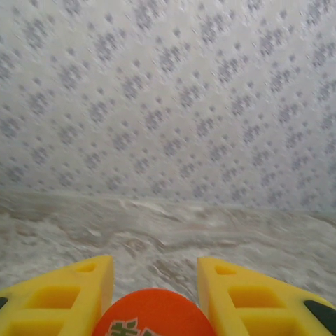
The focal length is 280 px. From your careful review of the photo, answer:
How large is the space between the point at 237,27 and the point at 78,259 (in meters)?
0.529

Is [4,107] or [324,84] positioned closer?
[4,107]

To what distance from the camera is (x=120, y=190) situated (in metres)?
0.704

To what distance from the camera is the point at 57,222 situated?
0.592 metres

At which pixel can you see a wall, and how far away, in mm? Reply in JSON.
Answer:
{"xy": [147, 92], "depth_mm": 537}

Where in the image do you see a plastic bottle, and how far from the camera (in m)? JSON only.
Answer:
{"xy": [154, 315], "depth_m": 0.070}

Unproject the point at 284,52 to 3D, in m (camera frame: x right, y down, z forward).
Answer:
(0.218, -0.218, 0.527)

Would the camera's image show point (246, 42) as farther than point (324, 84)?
No

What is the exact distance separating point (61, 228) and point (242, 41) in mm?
519

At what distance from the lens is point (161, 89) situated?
0.539 m

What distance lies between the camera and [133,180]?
688 millimetres

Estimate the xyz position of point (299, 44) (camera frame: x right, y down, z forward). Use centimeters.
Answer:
(24.4, -22.9, 52.1)

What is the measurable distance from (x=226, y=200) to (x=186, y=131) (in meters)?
0.278

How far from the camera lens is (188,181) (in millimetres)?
719

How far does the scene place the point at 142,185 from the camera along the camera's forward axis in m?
0.704

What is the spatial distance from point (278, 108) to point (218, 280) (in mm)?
604

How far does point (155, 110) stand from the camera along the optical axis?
56.6cm

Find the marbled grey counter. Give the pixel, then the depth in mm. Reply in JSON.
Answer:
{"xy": [217, 227], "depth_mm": 710}

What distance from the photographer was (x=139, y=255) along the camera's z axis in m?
0.587

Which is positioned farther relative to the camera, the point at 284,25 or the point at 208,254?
the point at 208,254
